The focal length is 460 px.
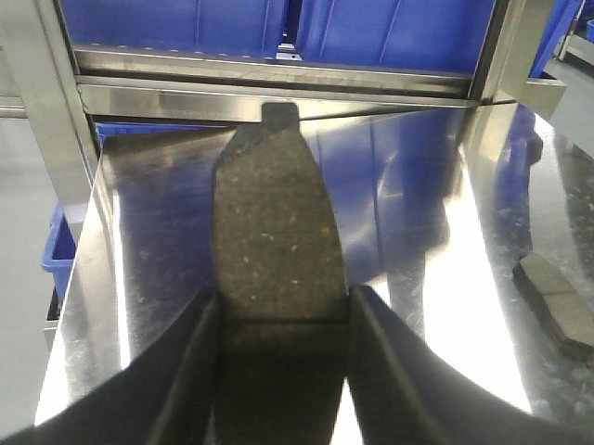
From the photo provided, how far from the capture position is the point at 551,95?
0.788 m

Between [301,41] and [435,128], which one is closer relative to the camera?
[435,128]

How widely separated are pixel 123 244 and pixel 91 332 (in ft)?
0.338

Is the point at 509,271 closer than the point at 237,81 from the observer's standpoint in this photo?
Yes

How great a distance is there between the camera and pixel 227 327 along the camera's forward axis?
0.371 ft

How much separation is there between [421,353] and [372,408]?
0.019m

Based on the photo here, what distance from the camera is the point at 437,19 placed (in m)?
0.705

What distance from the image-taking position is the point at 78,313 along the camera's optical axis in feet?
1.251

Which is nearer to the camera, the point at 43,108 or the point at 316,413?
the point at 316,413

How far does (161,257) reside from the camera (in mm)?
434

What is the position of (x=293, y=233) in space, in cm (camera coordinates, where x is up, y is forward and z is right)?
(-0.8, 11.8, 0.2)

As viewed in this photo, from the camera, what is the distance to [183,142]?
60.1 centimetres

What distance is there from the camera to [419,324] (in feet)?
1.235

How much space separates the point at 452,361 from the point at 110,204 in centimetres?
36.8

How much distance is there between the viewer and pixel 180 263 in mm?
427

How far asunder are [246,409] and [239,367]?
0.011 meters

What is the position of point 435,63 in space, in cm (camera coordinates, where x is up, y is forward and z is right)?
(22.6, 75.2, 24.2)

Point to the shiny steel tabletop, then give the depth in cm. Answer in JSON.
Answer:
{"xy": [139, 279], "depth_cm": 41.1}
